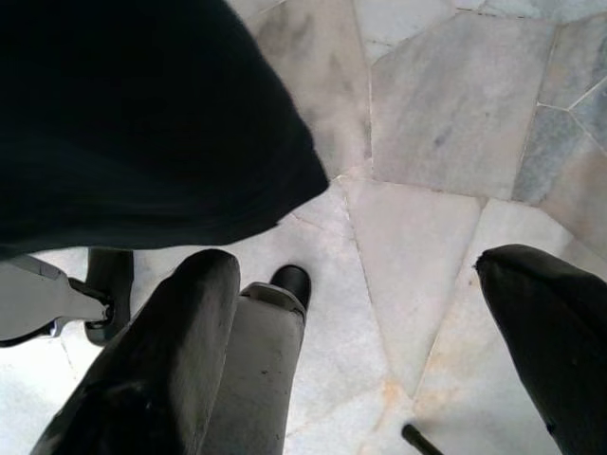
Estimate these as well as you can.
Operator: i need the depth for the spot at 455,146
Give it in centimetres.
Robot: ~61.8 cm
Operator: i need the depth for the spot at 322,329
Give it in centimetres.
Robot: ~62.6 cm
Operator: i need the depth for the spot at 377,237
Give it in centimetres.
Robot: ~62.1 cm
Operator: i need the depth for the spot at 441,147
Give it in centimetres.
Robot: ~61.8 cm
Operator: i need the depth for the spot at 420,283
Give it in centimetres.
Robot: ~62.5 cm
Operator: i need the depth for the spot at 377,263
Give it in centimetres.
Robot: ~62.2 cm
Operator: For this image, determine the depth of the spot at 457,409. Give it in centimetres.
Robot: ~63.5 cm
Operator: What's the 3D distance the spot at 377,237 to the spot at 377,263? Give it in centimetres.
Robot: ~4.2 cm
